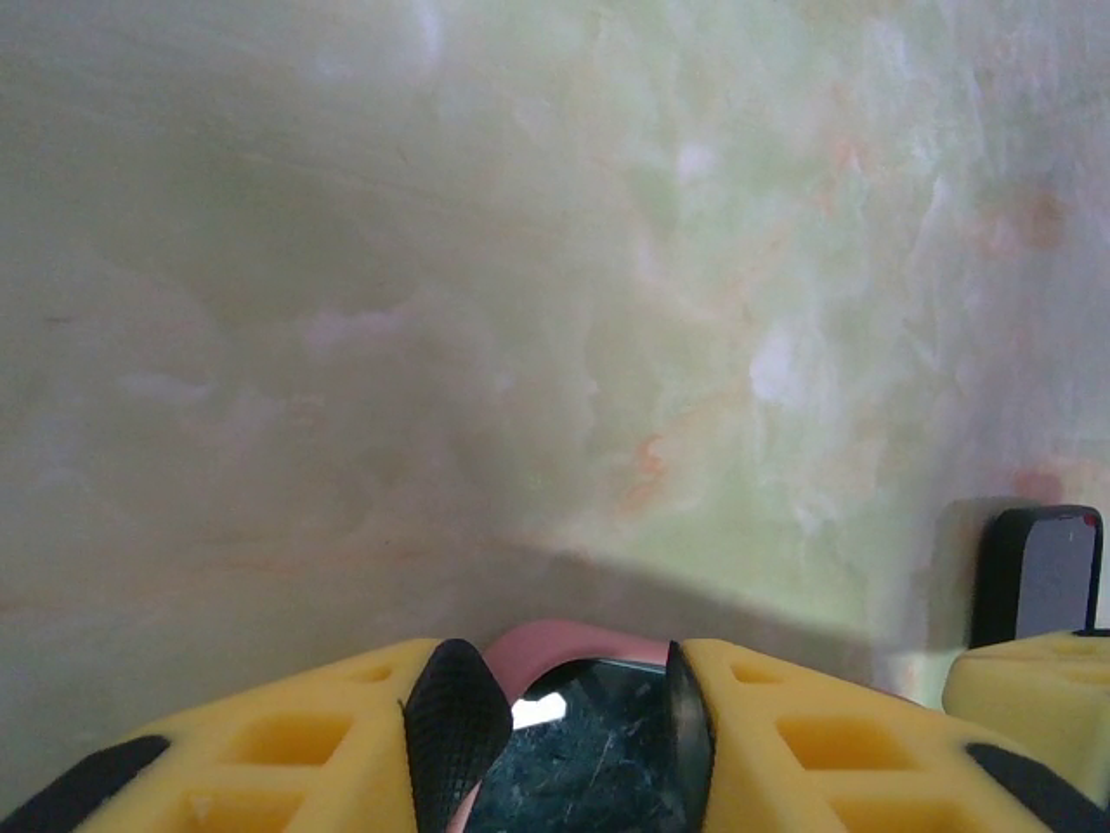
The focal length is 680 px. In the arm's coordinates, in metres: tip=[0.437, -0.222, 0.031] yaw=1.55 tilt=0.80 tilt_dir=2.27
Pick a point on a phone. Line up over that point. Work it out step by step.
Phone: pixel (581, 738)
Spot straight below the gripper: (528, 613)
Offset right in the image ≈ 0.007 m
Offset up in the image ≈ -0.020 m
Image right, in the arm's axes = (cos(yaw), sin(yaw)) = (cos(1.55), sin(1.55)) = (0.021, 1.000)
Image up, in the arm's axes = (-sin(yaw), cos(yaw)) = (-1.000, 0.021)
Move = offset right * image right + offset up * image up = 0.007 * (0.021, 1.000) + (-0.020) * (-1.000, 0.021) = (0.020, 0.007) m
New position = tip + move = (0.437, -0.222) + (0.020, 0.007) = (0.457, -0.215) m
Distance to move = sqrt(0.020^2 + 0.007^2) = 0.021 m
Lined up to begin with (within 0.02 m)? 0.021 >= 0.02, so no
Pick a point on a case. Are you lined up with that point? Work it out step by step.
Case: pixel (1038, 571)
Spot straight below the gripper: (528, 613)
Offset right in the image ≈ 0.188 m
Offset up in the image ≈ -0.019 m, after correcting for the viewing angle (in raw pixels, the point is above the landing spot)
Image right, in the arm's axes = (cos(yaw), sin(yaw)) = (cos(1.55), sin(1.55)) = (0.021, 1.000)
Image up, in the arm's axes = (-sin(yaw), cos(yaw)) = (-1.000, 0.021)
Move = offset right * image right + offset up * image up = 0.188 * (0.021, 1.000) + (-0.019) * (-1.000, 0.021) = (0.023, 0.188) m
New position = tip + move = (0.437, -0.222) + (0.023, 0.188) = (0.460, -0.034) m
Distance to move = sqrt(0.023^2 + 0.188^2) = 0.189 m
Lined up (within 0.02 m)? 0.189 >= 0.02, so no
